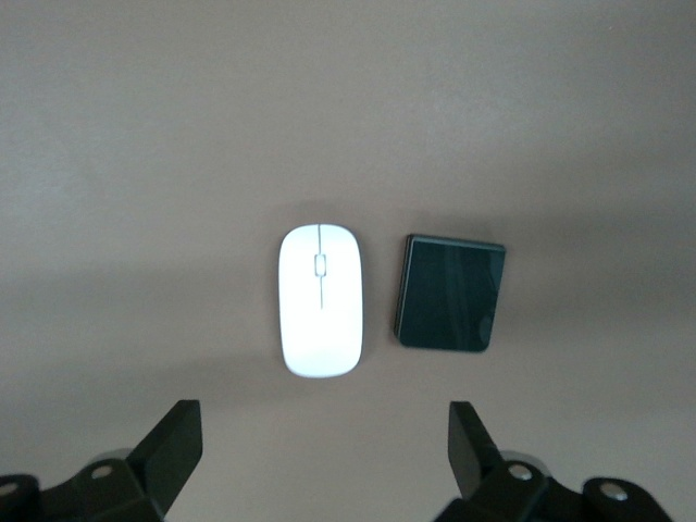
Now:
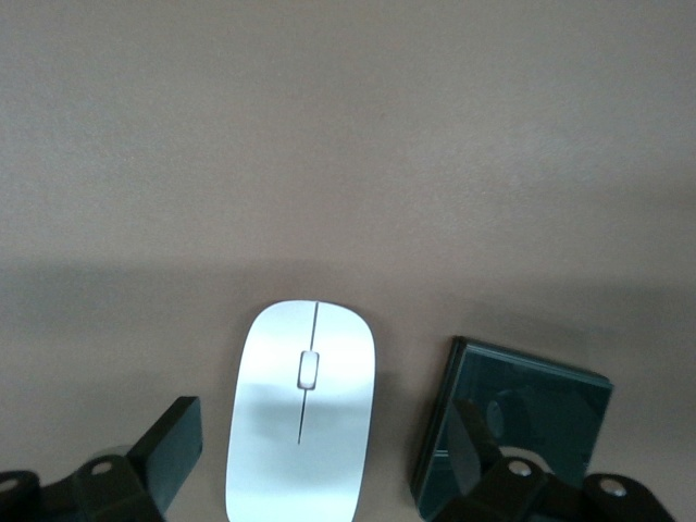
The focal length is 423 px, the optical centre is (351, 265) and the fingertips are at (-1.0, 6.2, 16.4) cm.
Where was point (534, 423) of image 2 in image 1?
[461, 279]
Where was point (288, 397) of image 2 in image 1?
[311, 283]
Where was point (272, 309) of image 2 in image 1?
[291, 233]
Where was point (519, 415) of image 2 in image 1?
[451, 276]
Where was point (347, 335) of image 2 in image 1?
[340, 241]
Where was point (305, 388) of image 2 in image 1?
[320, 275]
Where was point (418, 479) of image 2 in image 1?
[397, 324]
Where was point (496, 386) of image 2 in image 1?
[435, 260]
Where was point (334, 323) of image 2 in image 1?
[331, 235]
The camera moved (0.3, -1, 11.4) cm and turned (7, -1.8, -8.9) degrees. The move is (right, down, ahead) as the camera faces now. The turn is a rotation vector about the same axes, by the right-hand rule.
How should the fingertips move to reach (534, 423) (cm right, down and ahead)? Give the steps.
Same point in image 1: (461, 279)
Lens distortion: small
Without the rotation = (461, 279) rotated by (-7, 1.8, 8.9) degrees = (469, 350)
Parallax in y = 350 − 423 = -73 px
Pixels from centre = 350 − 265 = 85 px
Depth = (focal length × move down − pixels from centre × move ahead) / parallax = (423 × (-1) − 85 × 11.4) / (-73) = (-423 − 969) / (-73) = -1392 / (-73) = 19.1 cm
Right of the camera = (x − centre x) × depth / focal length = (534 − 351) × 19.1 / 423 = 8.3 cm
Down from the camera = (y − centre y) × depth / focal length = (423 − 265) × 19.1 / 423 = 7.1 cm
From the fingertips = (right, down, depth) − fingertips = (8.3, 7.1, 19.1) − (-1.0, 6.2, 16.4) = (9.3, 0.9, 2.7) cm
Between the fingers? no
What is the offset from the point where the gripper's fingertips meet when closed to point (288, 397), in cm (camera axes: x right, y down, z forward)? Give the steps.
Same point in image 1: (311, 283)
Lens distortion: small
Without the rotation = (311, 283) rotated by (-7, 1.8, 8.9) degrees = (318, 330)
Parallax in y = 330 − 397 = -67 px
Pixels from centre = 330 − 265 = 65 px
Depth = (focal length × move down − pixels from centre × move ahead) / parallax = (423 × (-1) − 65 × 11.4) / (-67) = (-423 − 741) / (-67) = -1164 / (-67) = 17.4 cm
Right of the camera = (x − centre x) × depth / focal length = (288 − 351) × 17.4 / 423 = -2.6 cm
Down from the camera = (y − centre y) × depth / focal length = (397 − 265) × 17.4 / 423 = 5.4 cm
From the fingertips = (right, down, depth) − fingertips = (-2.6, 5.4, 17.4) − (-1.0, 6.2, 16.4) = (-1.6, -0.8, 1.0) cm
Between the fingers? maybe
